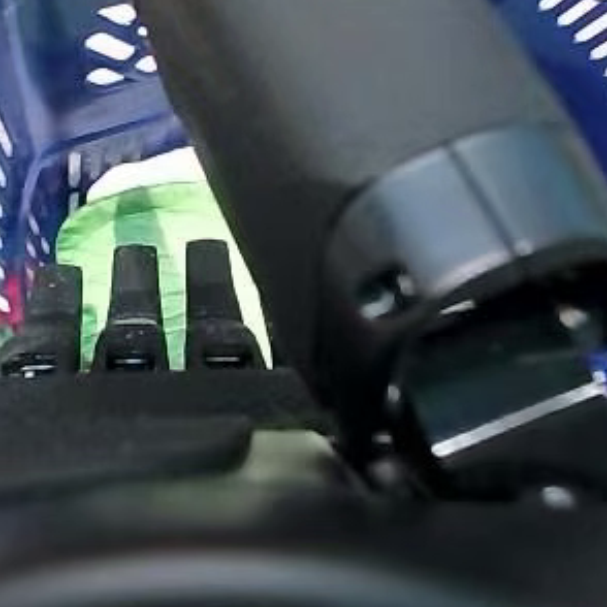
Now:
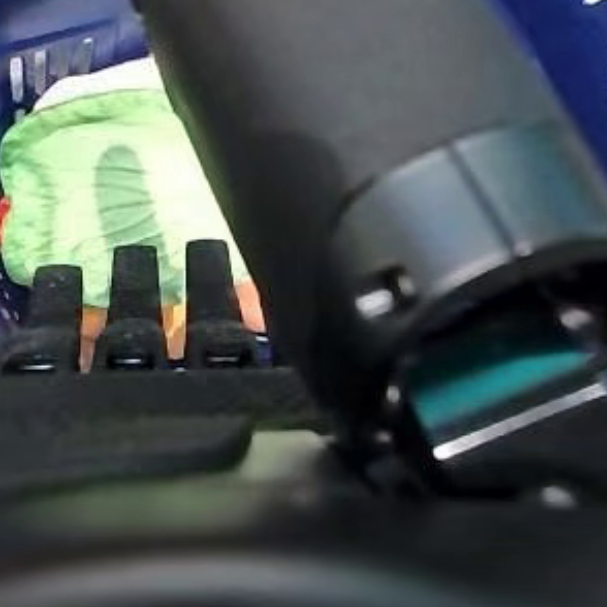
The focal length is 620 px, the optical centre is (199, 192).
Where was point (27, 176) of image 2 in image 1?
[82, 262]
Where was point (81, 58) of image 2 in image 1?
[133, 148]
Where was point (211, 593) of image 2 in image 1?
on the gripper
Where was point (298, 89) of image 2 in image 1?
on the gripper
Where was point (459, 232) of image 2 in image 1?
on the gripper
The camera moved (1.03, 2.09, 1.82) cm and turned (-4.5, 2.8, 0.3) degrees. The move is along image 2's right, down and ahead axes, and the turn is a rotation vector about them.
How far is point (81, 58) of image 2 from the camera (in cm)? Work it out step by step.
In image 1: (133, 148)
Lens distortion: small
Corrected for the turn = (133, 148) rotated by (4.5, -2.8, -0.3) degrees = (101, 99)
Parallax in y = 99 - 58 = 41 px
Pixels from centre = 99 - 192 = -93 px
Depth = (focal length * move down - pixels from centre * move ahead) / parallax = (620 * 2.09 - (-93) * 1.82) / 41 = (1295.8 - (-169.26)) / 41 = 1465.06 / 41 = 35.7 cm
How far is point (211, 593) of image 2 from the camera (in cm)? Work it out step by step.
In image 1: it moves with the camera, so can't triangulate
Depth ≈ 4.6 cm
